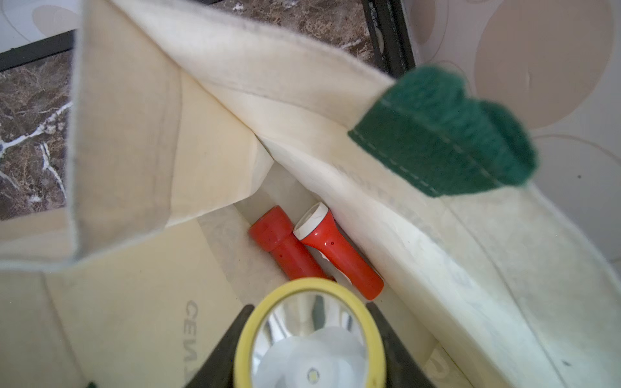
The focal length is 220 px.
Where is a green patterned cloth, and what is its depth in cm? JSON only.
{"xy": [451, 140], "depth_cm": 5.4}
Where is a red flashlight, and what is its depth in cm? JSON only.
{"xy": [315, 231], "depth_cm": 23.7}
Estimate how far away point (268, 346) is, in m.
0.07
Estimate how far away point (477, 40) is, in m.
0.22
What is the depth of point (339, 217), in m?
0.24
